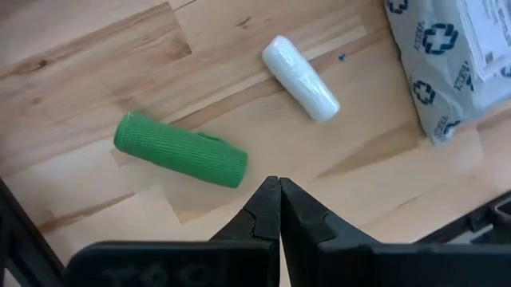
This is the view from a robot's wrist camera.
Prompt: If the gripper stays perfectly still, does the green tube at (x=180, y=150) have to move to the right to line up with it? (yes/no)
Response: yes

Prompt: To put the white tube at (x=301, y=78) at the green tube at (x=180, y=150), which way in the frame must it move? Answer with up or down.
Response: down

Prompt: Based on the image, should the gripper go right or left to line up with the white tube at (x=301, y=78)?
Response: right

